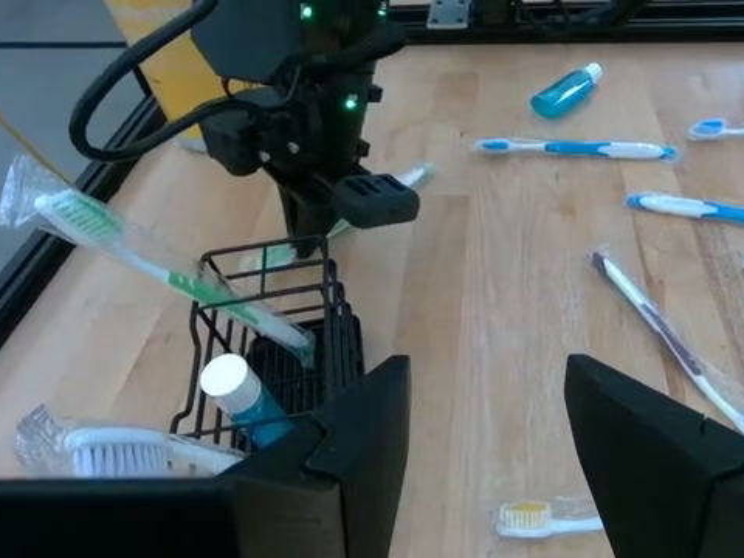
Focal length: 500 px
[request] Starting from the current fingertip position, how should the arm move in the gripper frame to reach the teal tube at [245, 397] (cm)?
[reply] 10.4 cm left, 7.8 cm down, 11.0 cm forward
